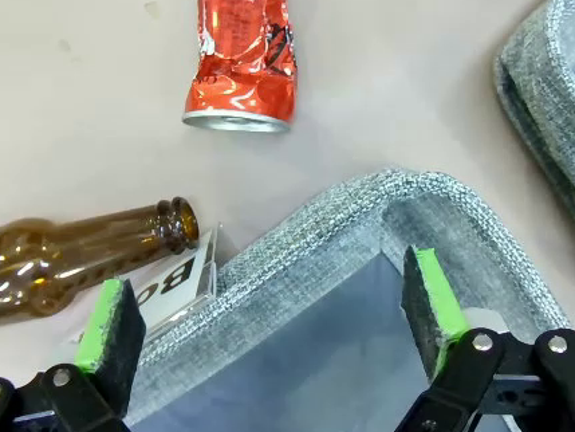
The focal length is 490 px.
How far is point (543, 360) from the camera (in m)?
0.083
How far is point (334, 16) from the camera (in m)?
0.253
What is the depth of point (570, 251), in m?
0.221
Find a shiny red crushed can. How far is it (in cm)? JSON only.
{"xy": [243, 10], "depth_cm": 21.8}
